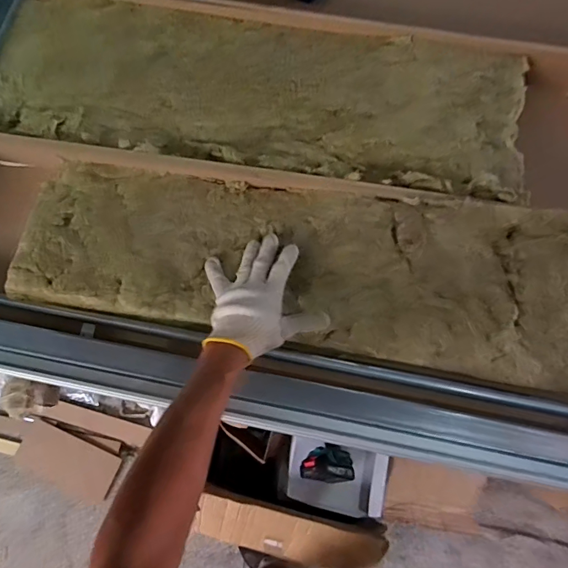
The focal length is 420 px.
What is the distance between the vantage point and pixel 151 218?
62.8 centimetres

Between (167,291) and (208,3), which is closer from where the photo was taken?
(167,291)

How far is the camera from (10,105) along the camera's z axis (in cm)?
68.4

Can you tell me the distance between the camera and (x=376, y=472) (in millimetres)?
1027

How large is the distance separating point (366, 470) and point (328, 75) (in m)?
0.84

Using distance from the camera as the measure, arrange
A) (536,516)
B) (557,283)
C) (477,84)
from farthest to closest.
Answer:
(536,516) → (477,84) → (557,283)

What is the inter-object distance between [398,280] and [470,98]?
350 millimetres

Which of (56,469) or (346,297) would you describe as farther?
(56,469)

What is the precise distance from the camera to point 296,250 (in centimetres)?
60.5

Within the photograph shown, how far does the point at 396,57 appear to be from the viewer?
30.62 inches

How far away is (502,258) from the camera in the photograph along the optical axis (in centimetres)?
63.8

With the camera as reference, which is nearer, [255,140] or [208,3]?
[255,140]

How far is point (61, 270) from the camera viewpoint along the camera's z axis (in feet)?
1.86

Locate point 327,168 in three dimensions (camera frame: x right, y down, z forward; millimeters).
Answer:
(62, -176, 688)

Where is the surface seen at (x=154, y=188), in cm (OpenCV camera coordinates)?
(-20.5, -14.6, 65.2)

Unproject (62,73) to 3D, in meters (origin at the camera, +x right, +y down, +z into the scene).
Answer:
(-0.378, -0.355, 0.706)

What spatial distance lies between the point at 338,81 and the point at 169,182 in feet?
1.09

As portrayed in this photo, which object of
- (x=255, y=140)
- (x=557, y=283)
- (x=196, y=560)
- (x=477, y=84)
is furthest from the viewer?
(x=196, y=560)

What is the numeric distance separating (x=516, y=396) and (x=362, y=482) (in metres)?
0.54

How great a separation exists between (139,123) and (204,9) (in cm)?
26.7

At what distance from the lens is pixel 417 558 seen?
1330 millimetres

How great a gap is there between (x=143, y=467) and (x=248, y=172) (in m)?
0.46

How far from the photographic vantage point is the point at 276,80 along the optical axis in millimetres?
749
